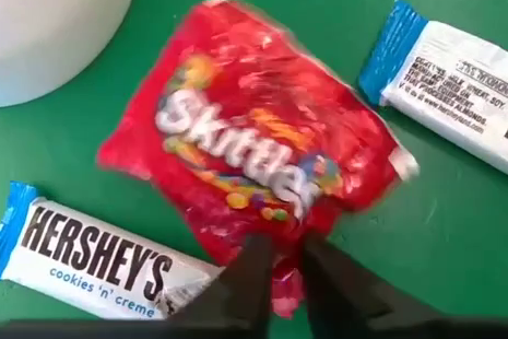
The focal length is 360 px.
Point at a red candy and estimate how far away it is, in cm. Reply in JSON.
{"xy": [252, 137], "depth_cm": 10.5}
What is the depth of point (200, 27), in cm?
11.1
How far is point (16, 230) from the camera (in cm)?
11.9
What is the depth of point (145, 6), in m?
0.129
